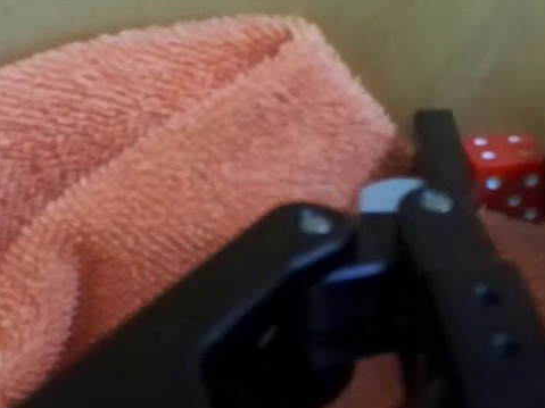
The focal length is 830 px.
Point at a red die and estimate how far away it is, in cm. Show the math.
Pixel: (508, 166)
Edge pixels: (504, 135), (504, 213)
Span in pixels = 213 - 135 = 78 px
True span ~ 1.6 cm
Distance from the camera = focal length * true span / span in pixels = 830 * 1.6 / 78 = 17.0 cm
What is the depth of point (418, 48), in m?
0.171
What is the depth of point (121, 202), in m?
0.155
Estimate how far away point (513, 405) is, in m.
0.078
